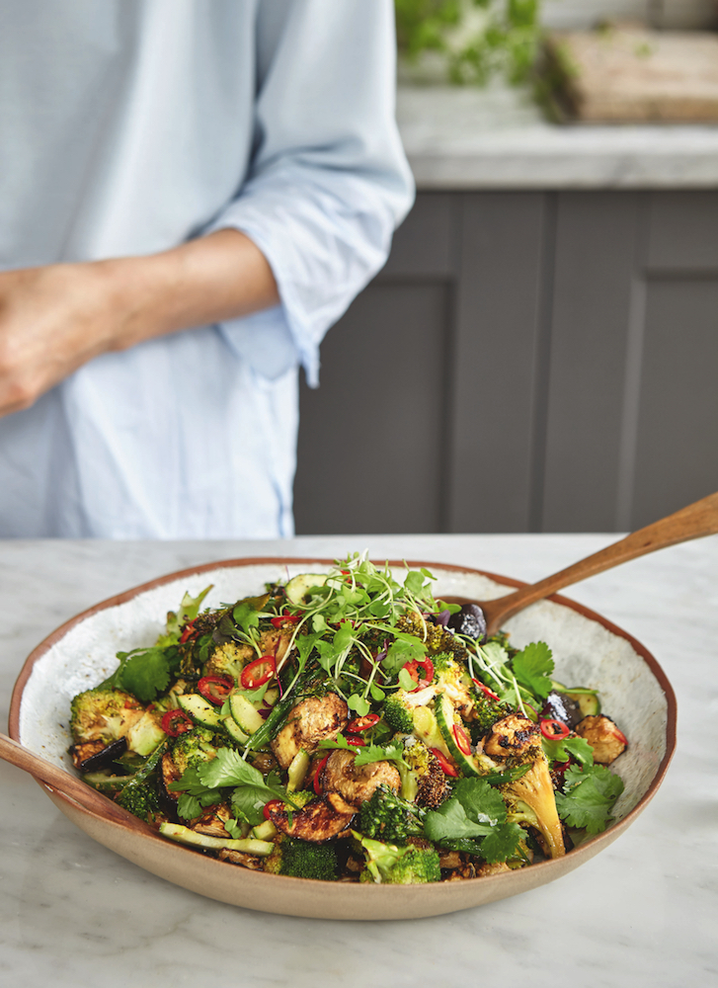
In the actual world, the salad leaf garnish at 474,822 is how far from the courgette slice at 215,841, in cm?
12.1

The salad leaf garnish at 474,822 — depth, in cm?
65.7

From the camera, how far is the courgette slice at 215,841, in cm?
65.2

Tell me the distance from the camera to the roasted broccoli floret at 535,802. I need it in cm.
67.1

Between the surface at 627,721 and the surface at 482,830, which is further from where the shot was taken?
surface at 627,721

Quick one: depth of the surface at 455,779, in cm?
68.7

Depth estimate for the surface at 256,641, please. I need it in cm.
74.8

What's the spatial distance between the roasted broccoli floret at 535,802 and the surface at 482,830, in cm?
3.3

